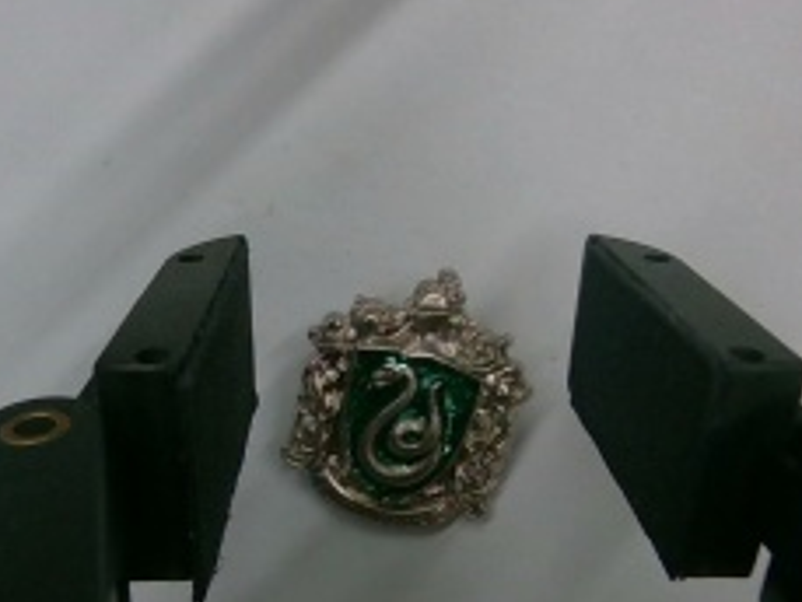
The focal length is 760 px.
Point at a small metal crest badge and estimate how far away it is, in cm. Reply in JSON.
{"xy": [411, 376], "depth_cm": 11.4}
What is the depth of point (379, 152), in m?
0.130
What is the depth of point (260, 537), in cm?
12.0
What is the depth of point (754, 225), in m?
0.125
